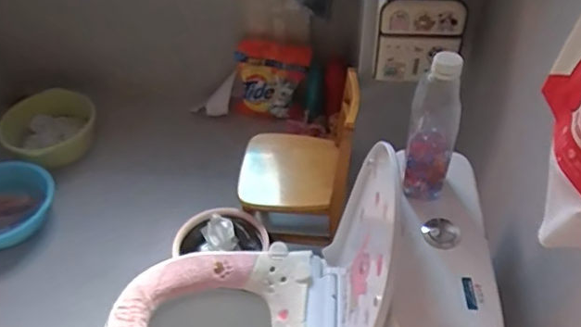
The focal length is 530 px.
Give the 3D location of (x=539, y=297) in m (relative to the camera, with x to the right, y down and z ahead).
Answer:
(0.389, 0.210, 0.821)

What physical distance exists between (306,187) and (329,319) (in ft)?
2.408

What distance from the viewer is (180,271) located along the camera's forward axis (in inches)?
49.05

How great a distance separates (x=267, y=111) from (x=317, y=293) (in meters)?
1.325

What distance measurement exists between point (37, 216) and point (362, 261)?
140.8 cm

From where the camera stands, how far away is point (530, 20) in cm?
102.0

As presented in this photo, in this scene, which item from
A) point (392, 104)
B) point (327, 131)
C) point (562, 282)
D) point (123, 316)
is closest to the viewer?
point (562, 282)

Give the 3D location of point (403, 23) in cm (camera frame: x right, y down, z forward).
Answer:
(24.7, -30.5, 115.2)

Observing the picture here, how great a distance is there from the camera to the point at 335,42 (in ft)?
6.663

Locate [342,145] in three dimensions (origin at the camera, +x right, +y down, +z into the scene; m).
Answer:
(0.136, -0.046, 1.379)

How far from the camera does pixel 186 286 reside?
50.05 inches

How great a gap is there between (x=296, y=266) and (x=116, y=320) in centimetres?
41.4

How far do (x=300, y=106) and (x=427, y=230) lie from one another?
5.006 ft

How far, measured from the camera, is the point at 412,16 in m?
1.140

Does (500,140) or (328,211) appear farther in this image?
(328,211)

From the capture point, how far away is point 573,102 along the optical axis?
50.1cm

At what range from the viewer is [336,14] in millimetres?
1908

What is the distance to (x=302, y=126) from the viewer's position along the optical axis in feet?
6.980

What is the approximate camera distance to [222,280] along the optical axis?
125.0 cm

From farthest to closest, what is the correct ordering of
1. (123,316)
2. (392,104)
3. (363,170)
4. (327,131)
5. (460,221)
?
(327,131), (392,104), (123,316), (363,170), (460,221)

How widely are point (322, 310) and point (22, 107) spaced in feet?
6.217

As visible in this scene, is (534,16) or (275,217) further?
(275,217)

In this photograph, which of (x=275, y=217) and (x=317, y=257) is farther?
(x=275, y=217)
